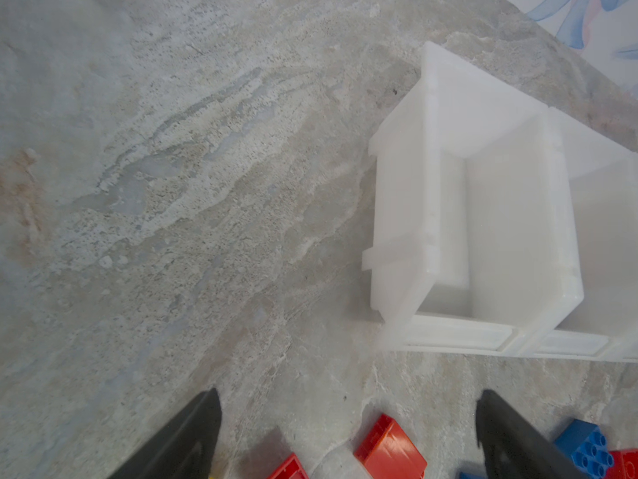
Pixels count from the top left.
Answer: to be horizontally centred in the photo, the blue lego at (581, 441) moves left.
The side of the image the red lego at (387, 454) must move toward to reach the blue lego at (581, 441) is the right.
